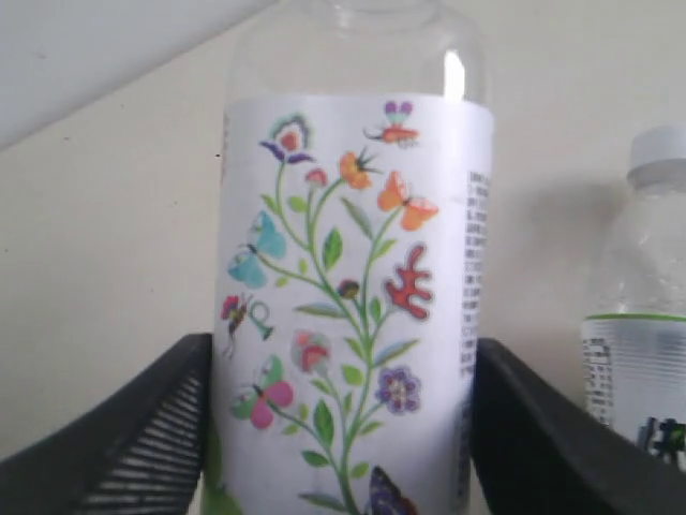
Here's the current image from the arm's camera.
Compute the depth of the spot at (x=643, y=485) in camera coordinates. 6.6 centimeters
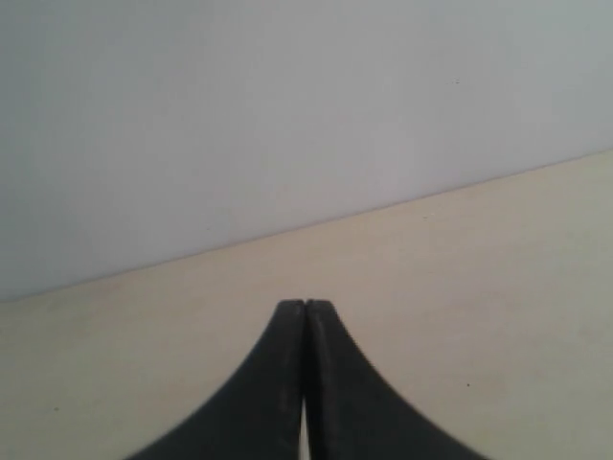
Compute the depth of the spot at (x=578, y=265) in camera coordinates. 51.1 centimeters
